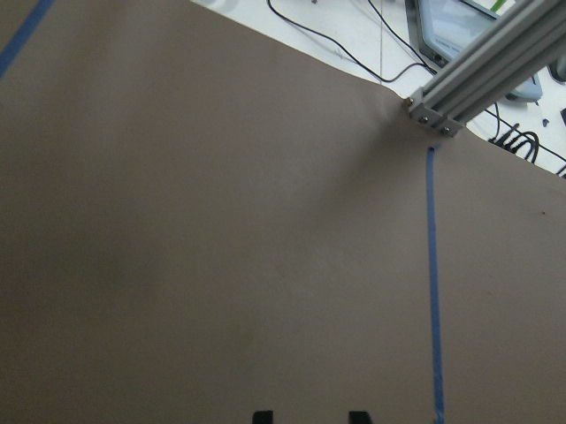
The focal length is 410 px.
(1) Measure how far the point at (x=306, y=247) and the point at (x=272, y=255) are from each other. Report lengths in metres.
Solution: Roughly 0.033m in a straight line.
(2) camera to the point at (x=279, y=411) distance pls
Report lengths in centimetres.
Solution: Somewhere near 28.0cm.
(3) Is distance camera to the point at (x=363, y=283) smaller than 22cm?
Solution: Nope
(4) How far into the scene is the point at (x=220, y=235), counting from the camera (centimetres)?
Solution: That's 30.5cm.
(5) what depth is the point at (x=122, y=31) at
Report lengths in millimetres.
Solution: That's 322mm.
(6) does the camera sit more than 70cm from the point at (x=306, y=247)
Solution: Nope
